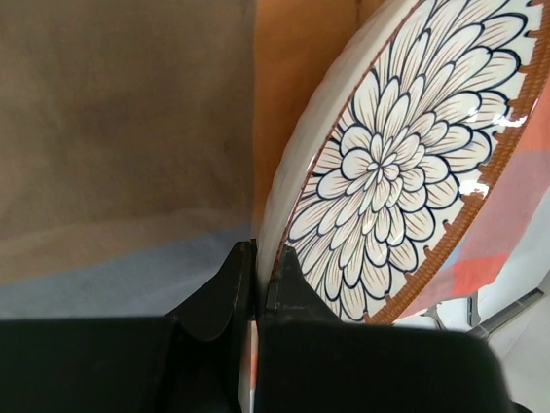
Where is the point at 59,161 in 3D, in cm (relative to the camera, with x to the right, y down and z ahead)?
(-6.7, -1.4, 11.9)

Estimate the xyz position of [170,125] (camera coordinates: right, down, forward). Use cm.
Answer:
(-3.6, -2.8, 13.2)

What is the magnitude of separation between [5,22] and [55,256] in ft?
0.251

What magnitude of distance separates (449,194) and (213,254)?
139 mm

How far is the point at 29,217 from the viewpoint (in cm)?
12.3

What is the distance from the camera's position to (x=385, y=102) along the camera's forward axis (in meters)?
0.167

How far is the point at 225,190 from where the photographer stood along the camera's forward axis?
0.159 meters

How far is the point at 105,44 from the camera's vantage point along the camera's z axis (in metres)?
0.108

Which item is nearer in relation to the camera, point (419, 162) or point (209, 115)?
point (209, 115)

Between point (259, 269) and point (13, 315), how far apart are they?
0.096m

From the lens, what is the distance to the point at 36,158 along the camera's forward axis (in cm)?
11.4

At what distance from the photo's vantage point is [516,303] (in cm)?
61.7

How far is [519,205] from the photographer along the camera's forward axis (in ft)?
1.109

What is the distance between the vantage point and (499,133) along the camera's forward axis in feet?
0.691

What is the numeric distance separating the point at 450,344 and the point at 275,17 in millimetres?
126

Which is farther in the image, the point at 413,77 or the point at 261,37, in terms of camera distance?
the point at 413,77

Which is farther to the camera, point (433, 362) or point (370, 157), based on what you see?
point (370, 157)

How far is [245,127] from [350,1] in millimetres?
62

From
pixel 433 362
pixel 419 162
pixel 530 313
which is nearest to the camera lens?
pixel 433 362

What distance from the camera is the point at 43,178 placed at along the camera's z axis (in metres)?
0.119

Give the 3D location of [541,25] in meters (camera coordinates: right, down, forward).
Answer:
(0.127, -0.086, 0.180)

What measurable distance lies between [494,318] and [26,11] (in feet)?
2.209

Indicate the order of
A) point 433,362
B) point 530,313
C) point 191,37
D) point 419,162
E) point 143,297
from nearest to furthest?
point 433,362 → point 191,37 → point 143,297 → point 419,162 → point 530,313
